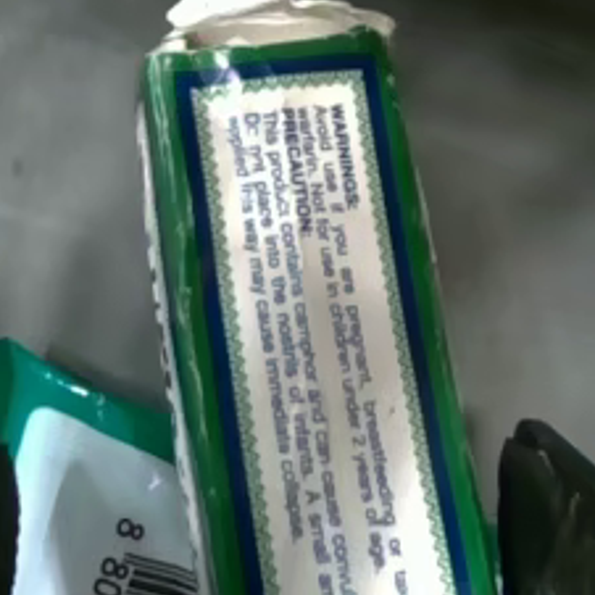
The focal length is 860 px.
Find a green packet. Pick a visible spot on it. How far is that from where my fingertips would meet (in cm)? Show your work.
Where the fingertips would meet: pixel (255, 475), depth ≈ 9.5 cm
Green packet: pixel (346, 554), depth ≈ 7.7 cm
Ahead = object depth - fingertip depth = 7.7 - 9.5 = -1.8 cm
Right of the fingertips ≈ 0.8 cm
Down from the fingertips ≈ 0.1 cm
Distance = √(ahead² + right² + down²) = √((-1.8)² + 0.8² + 0.1²) = 2.0 cm
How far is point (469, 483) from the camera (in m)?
0.080
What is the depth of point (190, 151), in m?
0.082
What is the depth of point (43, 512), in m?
0.103
